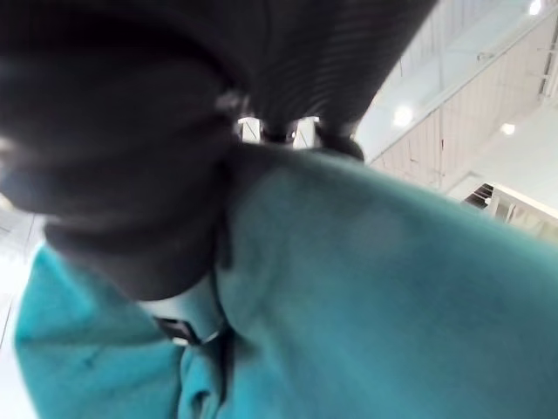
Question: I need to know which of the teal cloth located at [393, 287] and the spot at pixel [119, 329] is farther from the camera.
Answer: the spot at pixel [119, 329]

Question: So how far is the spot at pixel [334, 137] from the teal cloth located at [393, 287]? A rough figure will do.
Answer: 5 centimetres

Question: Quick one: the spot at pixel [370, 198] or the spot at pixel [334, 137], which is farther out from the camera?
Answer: the spot at pixel [334, 137]

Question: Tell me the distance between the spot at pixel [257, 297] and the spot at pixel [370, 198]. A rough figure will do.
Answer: 4 centimetres

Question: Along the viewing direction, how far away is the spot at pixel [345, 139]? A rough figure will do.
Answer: 9 centimetres

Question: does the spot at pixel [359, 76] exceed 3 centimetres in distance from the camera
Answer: yes

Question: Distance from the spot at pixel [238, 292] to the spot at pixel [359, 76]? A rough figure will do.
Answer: 7 centimetres

